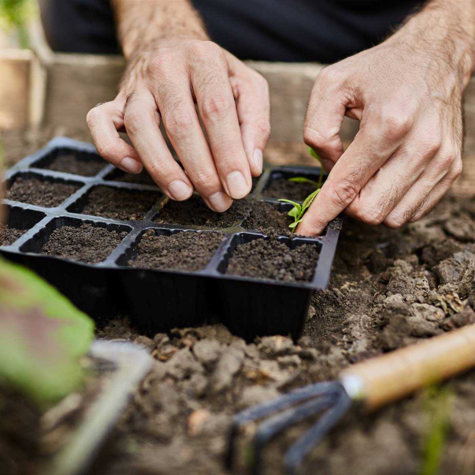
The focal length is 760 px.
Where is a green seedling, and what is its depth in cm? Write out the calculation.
Position in the image: (309, 199)
Endpoints: (292, 232), (318, 155)
Span in the image = √((318 - 292)² + (232 - 155)²) = 81 px
Actual span ≈ 4.5 cm
Depth = focal length × actual span / span in the image = 760 × 4.5 / 81 = 42.2 cm
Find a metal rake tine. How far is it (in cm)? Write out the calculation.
Position in the image: (271, 410)
Endpoints: (228, 440), (331, 381)
Span in the image = √((331 - 228)² + (440 - 381)²) = 119 px
Actual span ≈ 4.7 cm
Depth = focal length × actual span / span in the image = 760 × 4.7 / 119 = 30.0 cm
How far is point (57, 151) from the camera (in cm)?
52.1
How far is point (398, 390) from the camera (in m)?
0.310
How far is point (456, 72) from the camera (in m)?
0.435
